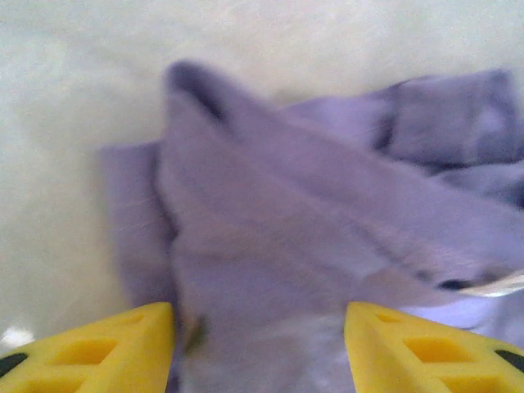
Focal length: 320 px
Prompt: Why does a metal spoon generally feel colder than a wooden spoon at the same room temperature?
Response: Metal conducts heat away from the skin more quickly than wood does.

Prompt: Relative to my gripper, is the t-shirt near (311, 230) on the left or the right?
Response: Right.

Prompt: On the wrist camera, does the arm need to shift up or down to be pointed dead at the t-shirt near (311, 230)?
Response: Up.

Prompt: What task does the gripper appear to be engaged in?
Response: It appears to be handling, or preparing to handle, a piece of purple fabric.

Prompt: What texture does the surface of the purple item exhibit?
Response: Soft, creased and folded fabric

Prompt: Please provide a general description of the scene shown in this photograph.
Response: A crumpled purple cloth item, possibly a garment, lies on a pale, smooth surface. Two yellow gripper fingers with hollow cutouts extend into view from the lower corners. The image is somewhat blurry.

